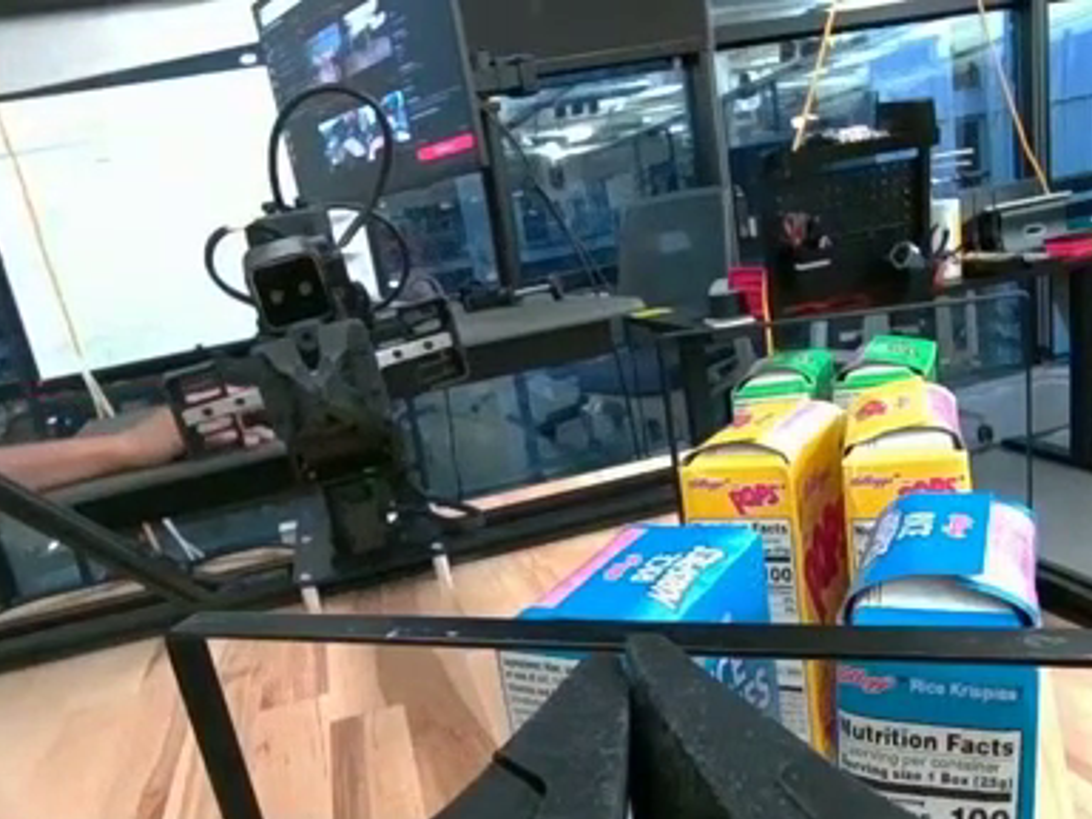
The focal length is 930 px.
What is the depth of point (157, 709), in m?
0.60
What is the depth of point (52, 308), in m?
3.37
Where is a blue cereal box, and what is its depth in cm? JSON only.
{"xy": [678, 573], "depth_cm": 22.3}
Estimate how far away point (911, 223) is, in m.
2.51
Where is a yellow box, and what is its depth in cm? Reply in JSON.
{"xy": [905, 445], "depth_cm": 29.3}
